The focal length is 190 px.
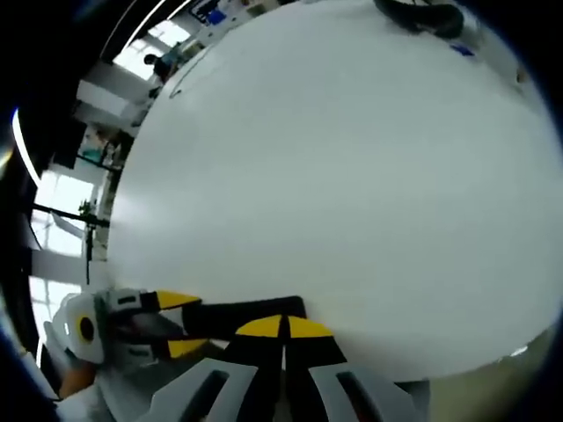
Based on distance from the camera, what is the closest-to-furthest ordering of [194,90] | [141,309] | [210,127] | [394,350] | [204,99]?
[394,350] → [141,309] → [210,127] → [204,99] → [194,90]

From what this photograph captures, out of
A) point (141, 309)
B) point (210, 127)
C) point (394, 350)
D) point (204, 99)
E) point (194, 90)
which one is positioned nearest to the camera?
point (394, 350)

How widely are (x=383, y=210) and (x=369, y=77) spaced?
159mm

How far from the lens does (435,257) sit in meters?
0.098

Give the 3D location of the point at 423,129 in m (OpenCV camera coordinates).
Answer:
(0.123, -0.085, 0.112)

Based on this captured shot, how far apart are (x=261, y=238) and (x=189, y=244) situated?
0.378 ft

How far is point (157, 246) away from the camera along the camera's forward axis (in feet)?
0.882

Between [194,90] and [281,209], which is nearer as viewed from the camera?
[281,209]

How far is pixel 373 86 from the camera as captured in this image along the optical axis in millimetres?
140

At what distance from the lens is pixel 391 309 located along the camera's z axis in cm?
10.7

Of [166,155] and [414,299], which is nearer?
[414,299]

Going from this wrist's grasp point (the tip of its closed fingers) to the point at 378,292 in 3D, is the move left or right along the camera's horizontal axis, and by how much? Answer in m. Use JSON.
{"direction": "right", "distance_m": 0.057}

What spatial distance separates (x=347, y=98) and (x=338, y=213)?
12.5cm

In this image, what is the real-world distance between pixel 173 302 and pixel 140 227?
295mm

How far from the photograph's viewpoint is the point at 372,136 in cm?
13.5

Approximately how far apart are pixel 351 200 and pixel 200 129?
0.935 ft

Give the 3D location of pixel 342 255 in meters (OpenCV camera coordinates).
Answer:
(0.044, 0.022, 0.133)

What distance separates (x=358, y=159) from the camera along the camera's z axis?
0.455 feet

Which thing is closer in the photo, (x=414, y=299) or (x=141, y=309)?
(x=414, y=299)

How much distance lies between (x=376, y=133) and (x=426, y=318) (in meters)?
0.156

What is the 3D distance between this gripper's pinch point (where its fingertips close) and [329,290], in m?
0.025

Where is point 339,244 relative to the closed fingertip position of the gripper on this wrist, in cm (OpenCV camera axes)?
(3.1, -4.1, 0.8)

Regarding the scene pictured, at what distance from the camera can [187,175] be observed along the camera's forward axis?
0.256 metres

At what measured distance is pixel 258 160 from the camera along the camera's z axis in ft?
0.621

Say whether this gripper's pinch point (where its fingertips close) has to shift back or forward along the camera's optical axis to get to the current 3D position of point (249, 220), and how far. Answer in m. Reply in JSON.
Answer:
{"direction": "forward", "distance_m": 0.052}

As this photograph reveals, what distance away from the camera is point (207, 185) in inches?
8.79

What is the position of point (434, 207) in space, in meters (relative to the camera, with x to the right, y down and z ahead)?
(0.112, -0.013, 0.104)
